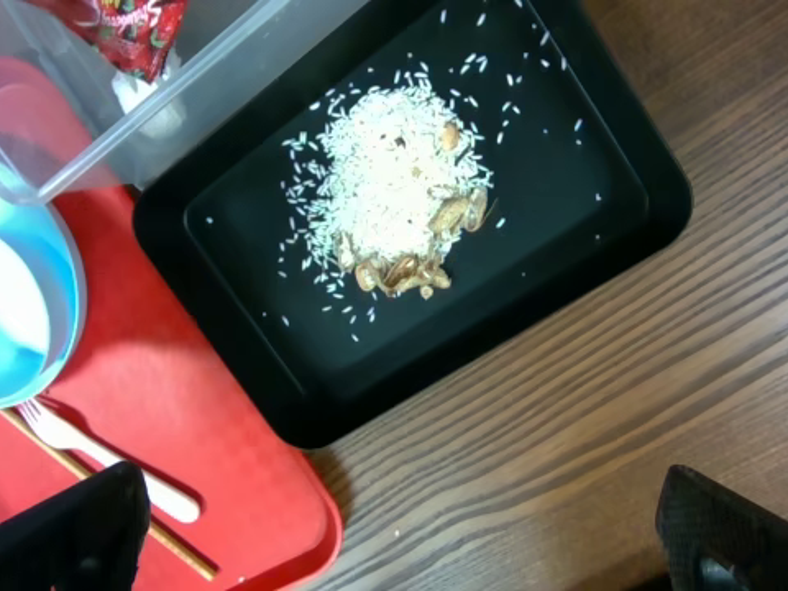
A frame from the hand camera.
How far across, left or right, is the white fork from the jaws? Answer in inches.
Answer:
left: 10.1 inches
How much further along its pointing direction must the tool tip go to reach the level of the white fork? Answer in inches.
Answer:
9.4 inches
